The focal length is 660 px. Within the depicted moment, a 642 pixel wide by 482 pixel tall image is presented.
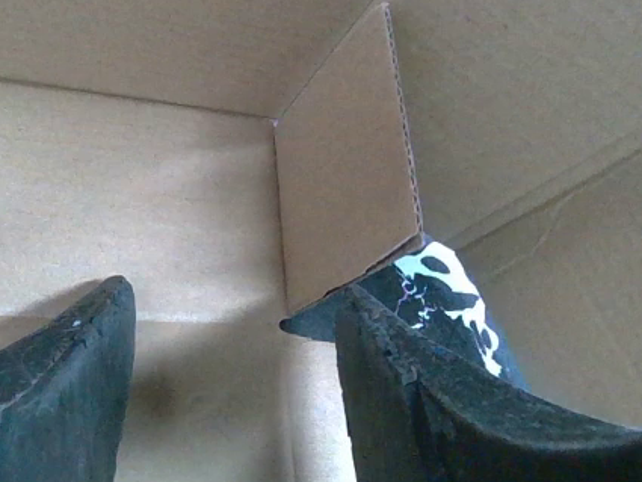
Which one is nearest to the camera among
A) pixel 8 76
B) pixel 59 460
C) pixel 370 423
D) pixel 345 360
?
pixel 59 460

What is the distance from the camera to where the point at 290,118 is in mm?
181

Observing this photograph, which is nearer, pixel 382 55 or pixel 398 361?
pixel 398 361

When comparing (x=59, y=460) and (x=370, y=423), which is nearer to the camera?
(x=59, y=460)

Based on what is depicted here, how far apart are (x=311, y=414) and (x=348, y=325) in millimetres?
39

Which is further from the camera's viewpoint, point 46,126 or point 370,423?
point 46,126

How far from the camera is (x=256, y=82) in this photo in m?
0.17

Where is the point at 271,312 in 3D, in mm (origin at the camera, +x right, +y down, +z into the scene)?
(-13, 18, 164)

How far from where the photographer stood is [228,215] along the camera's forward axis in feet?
0.56

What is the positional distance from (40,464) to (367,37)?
11.3 centimetres

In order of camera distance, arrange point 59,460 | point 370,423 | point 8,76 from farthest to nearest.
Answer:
point 8,76, point 370,423, point 59,460

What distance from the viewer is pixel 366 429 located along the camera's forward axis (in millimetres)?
111

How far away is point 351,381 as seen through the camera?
0.12 meters

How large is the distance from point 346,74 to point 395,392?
88mm

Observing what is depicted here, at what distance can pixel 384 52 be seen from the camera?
0.474 feet

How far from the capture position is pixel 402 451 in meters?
0.09

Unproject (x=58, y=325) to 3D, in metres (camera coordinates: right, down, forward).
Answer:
(-0.046, 0.015, 0.111)

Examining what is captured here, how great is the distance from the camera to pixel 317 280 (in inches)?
6.14

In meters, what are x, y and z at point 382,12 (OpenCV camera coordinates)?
(0.013, -0.050, 0.145)

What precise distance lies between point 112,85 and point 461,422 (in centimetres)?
12.7

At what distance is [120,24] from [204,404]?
0.292ft

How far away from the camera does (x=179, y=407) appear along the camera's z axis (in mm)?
145

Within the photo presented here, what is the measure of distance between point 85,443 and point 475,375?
0.06 m
